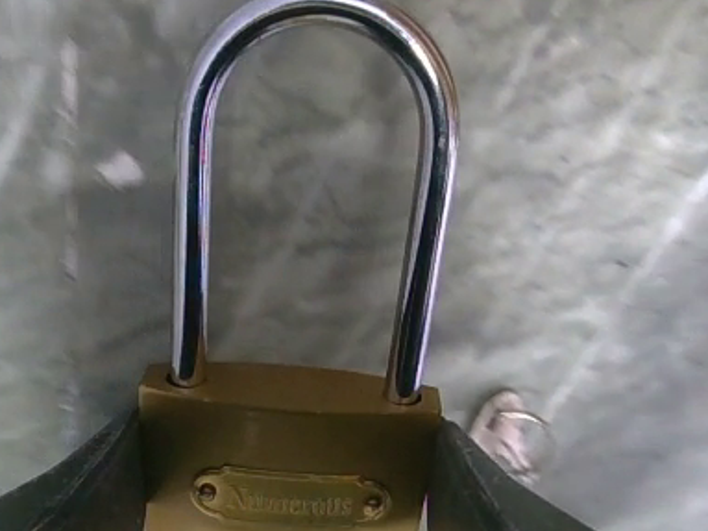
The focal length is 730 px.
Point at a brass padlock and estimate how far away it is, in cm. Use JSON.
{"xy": [287, 472], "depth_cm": 13.8}
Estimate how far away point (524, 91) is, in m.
0.152
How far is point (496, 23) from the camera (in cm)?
14.1
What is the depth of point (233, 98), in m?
0.127
